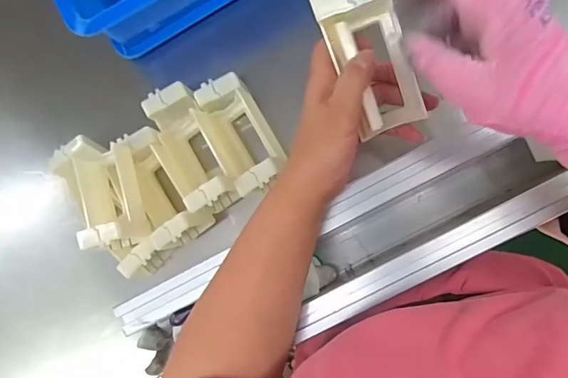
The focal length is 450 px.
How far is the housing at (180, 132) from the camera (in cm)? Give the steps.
Edges: (169, 86), (221, 211)
Physical size ≈ 14.7 cm
Size in pixels = √((221 - 169)² + (211 - 86)²) = 135 px
Depth = focal length × physical size / size in pixels = 450 × 14.7 / 135 = 49.0 cm
